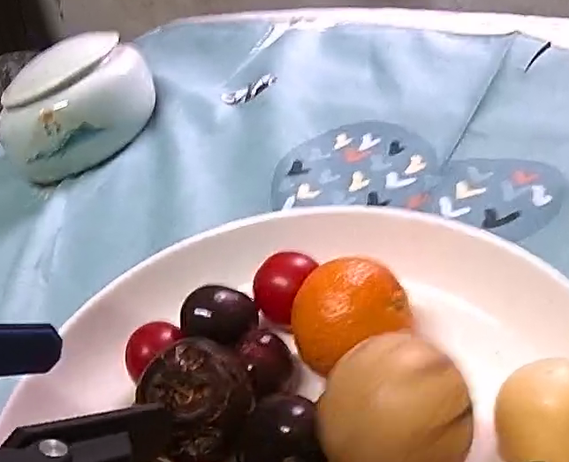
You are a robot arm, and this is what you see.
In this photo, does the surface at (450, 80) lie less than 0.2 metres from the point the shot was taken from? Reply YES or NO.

NO

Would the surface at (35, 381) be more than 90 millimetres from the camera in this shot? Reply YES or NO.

YES

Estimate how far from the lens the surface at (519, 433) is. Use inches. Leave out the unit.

5.8

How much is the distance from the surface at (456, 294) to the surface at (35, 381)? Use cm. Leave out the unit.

18.2

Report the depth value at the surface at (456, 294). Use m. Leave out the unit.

0.208

